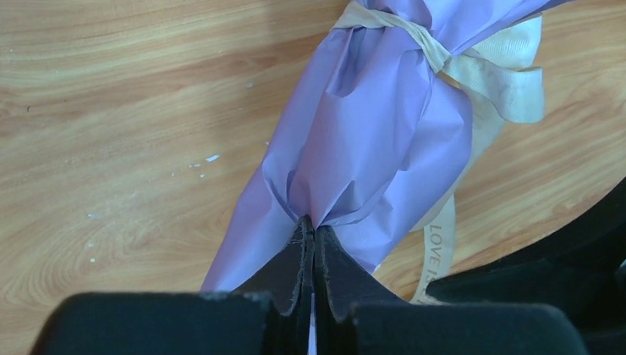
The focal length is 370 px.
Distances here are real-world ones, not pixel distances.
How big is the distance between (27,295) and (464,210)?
0.313 meters

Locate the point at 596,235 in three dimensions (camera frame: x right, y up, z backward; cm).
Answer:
(12.8, -2.6, -16.1)

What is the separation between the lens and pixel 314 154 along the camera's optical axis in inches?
5.22

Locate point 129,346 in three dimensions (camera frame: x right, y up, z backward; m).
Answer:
(-0.015, -0.014, -0.030)

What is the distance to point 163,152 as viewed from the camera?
232mm

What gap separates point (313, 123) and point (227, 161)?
12.1 cm

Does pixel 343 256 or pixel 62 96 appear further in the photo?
pixel 62 96

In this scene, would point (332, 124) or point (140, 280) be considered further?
point (140, 280)

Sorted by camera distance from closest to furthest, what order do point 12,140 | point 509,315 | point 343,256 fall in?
1. point 509,315
2. point 343,256
3. point 12,140

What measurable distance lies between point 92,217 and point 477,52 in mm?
231

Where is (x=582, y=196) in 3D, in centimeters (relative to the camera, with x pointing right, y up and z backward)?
(25.8, -1.9, -34.3)

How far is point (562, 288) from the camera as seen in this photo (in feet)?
0.602

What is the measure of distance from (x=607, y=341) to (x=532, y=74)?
107mm

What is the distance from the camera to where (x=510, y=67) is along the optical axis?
156 millimetres

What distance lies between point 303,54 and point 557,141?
0.246 m

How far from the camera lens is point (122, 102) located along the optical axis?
222mm

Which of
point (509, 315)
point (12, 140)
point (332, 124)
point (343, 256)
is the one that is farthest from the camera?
point (12, 140)

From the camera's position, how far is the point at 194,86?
9.17 inches

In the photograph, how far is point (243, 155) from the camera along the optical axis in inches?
9.70

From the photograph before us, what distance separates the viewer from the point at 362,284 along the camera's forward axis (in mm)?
82

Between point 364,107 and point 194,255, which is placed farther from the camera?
point 194,255

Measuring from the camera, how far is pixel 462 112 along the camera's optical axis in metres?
0.162
